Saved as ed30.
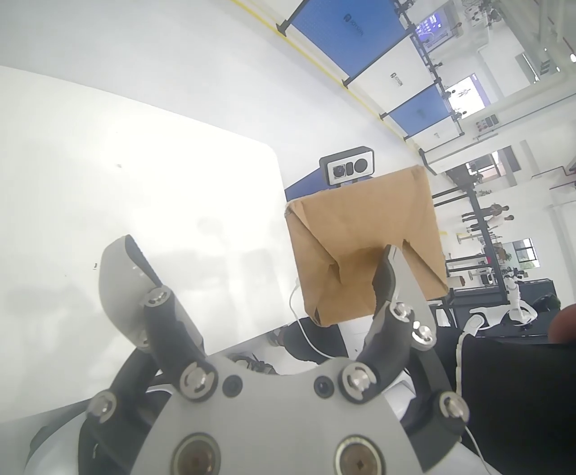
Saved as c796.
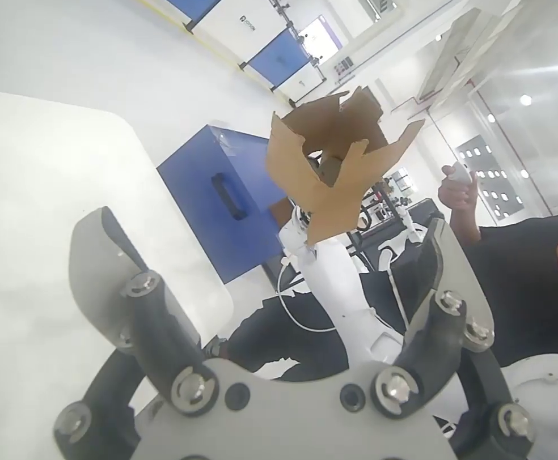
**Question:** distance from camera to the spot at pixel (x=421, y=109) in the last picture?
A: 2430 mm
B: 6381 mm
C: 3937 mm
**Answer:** B

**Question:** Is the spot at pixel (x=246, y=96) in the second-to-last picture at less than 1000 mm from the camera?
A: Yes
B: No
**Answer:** B

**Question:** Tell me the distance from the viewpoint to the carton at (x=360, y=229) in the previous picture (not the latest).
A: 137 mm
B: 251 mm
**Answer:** A

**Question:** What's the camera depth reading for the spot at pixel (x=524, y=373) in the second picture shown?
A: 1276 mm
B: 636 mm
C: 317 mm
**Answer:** C

